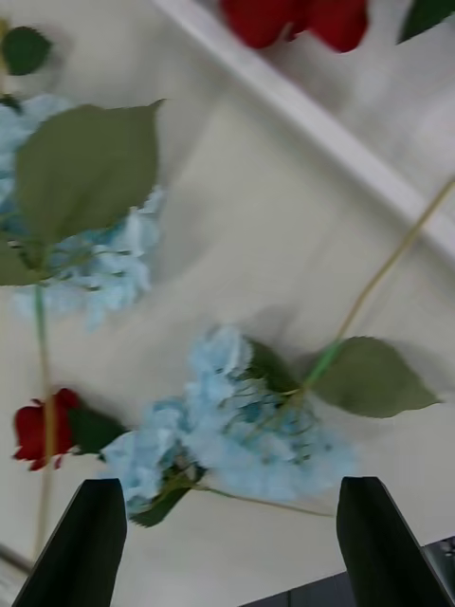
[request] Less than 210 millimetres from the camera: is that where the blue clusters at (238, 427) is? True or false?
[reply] false
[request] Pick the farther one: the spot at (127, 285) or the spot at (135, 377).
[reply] Probably the spot at (135, 377).
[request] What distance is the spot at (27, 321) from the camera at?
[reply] It's about 396 millimetres away.
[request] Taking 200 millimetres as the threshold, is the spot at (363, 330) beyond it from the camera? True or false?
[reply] true
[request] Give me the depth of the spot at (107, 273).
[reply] Somewhere near 318 millimetres.
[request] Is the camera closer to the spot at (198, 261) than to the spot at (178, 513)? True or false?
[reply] true
